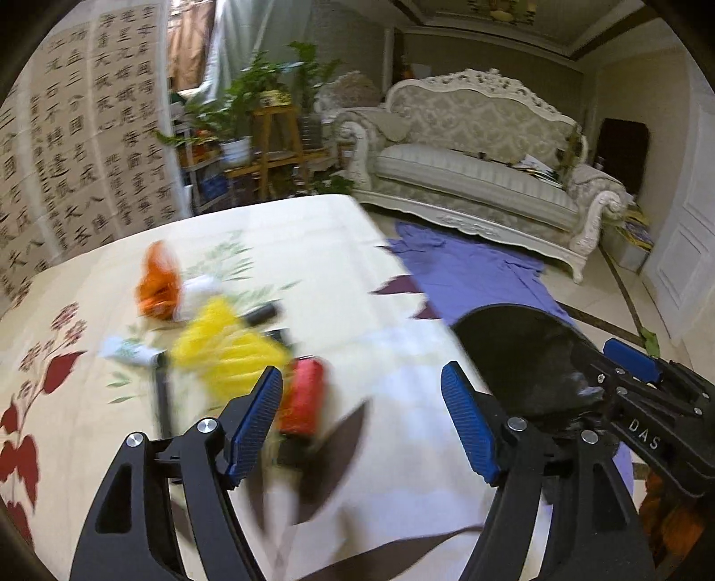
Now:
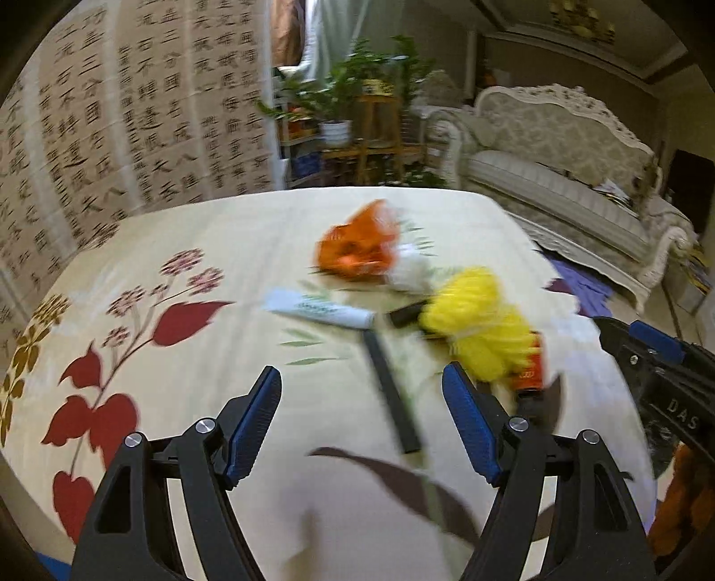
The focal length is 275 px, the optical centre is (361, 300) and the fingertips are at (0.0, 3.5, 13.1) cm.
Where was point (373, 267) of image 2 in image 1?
[165, 307]
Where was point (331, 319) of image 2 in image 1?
[133, 361]
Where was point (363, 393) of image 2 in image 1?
[149, 428]
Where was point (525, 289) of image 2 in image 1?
[341, 300]
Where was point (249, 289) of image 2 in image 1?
[98, 337]
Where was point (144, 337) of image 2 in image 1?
[38, 388]
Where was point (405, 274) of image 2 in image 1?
[189, 309]
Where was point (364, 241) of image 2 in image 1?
[155, 282]
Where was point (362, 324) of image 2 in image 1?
[148, 364]
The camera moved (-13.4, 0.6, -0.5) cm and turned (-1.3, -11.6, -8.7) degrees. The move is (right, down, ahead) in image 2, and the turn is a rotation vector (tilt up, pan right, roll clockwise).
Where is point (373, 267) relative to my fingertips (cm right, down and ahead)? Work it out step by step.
In image 1: (165, 307)
Lens distortion: too large to triangulate
Depth by eye ≈ 22.3 cm
Right of the camera = (x − centre x) × depth ÷ focal length = (373 − 361) × 22.3 ÷ 275 = 1.0 cm
Down from the camera = (y − centre y) × depth ÷ focal length = (267 − 300) × 22.3 ÷ 275 = -2.7 cm
From the fingertips = (right, down, depth) − fingertips = (1.0, -2.7, 22.3) − (0.0, 3.5, 13.1) = (1.0, -6.2, 9.2) cm
Would the fingertips close on that exact spot? no
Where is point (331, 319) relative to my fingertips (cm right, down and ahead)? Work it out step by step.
In image 1: (133, 361)
Lens distortion: too large to triangulate
Depth by eye ≈ 20.8 cm
Right of the camera = (x − centre x) × depth ÷ focal length = (331 − 361) × 20.8 ÷ 275 = -2.3 cm
Down from the camera = (y − centre y) × depth ÷ focal length = (319 − 300) × 20.8 ÷ 275 = 1.4 cm
From the fingertips = (right, down, depth) − fingertips = (-2.3, 1.4, 20.8) − (0.0, 3.5, 13.1) = (-2.3, -2.1, 7.7) cm
Would the fingertips close on that exact spot? no
